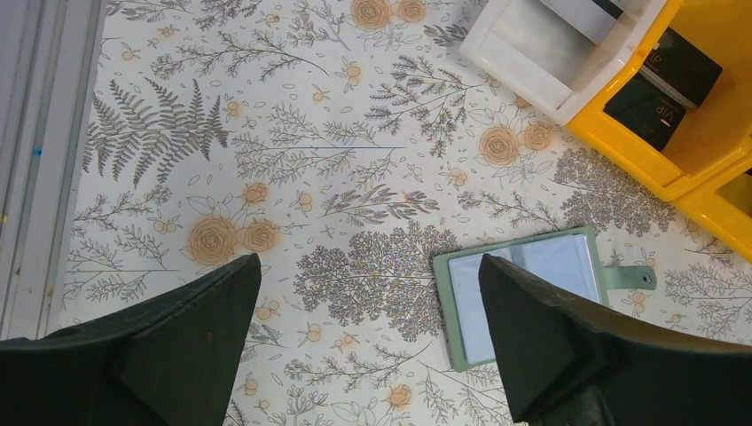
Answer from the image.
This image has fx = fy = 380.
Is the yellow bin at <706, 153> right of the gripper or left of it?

Right

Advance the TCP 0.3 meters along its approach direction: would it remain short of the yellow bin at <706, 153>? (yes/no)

No

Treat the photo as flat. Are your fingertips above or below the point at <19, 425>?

Above

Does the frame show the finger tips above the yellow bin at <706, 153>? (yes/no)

No

